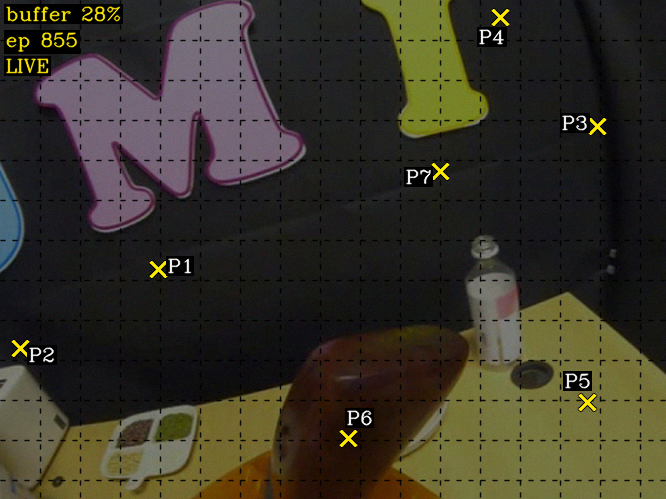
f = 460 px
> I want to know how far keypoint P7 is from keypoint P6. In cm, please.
About 66.3 cm apart.
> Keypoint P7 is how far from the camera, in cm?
68.7 cm from the camera.
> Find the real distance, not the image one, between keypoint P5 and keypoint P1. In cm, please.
I get 63.2 cm.
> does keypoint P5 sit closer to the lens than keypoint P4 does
yep
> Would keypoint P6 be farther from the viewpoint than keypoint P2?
nope
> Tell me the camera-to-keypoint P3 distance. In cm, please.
Maybe 72.1 cm.
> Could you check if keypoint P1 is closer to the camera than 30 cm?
nope
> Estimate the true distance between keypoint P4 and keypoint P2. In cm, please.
approx 107.4 cm
